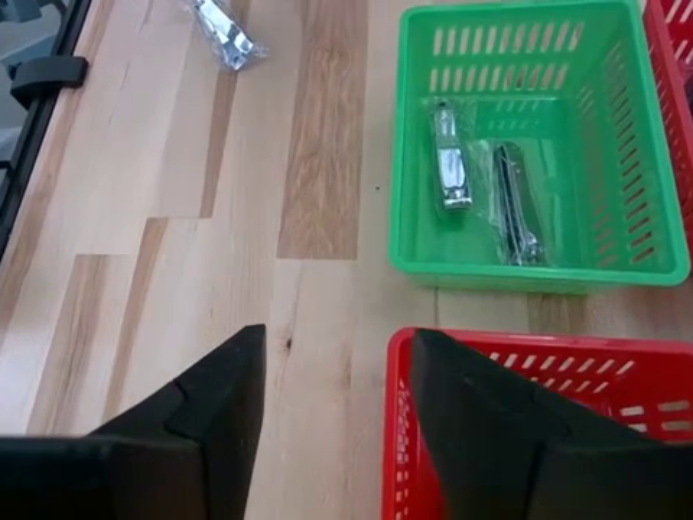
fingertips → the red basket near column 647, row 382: 152 millimetres.
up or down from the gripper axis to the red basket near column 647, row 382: Down.
